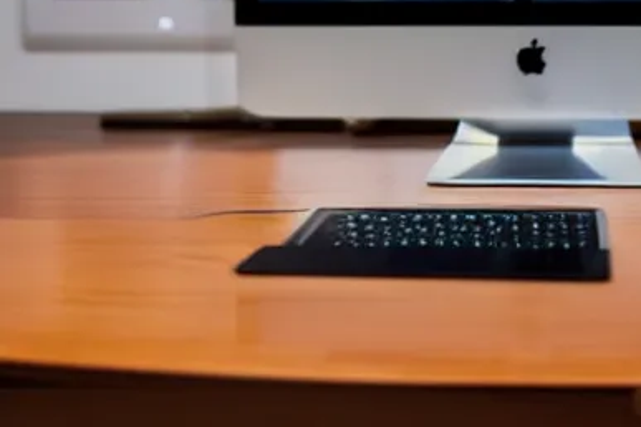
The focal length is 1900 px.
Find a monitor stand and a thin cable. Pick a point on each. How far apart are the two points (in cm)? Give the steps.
Monitor stand: at (540, 156), depth ≈ 201.9 cm
Thin cable: at (242, 212), depth ≈ 180.4 cm
Difference across the image ≈ 29.9 cm
Depth difference = 201.9 - 180.4 = 21.5 cm
Total distance = √(difference across the image² + depth difference²) = √(29.9² + 21.5²) = 36.8 cm
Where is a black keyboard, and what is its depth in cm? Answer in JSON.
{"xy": [443, 245], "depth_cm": 165.8}
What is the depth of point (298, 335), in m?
1.48
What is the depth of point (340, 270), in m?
1.61
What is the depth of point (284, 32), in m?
1.99
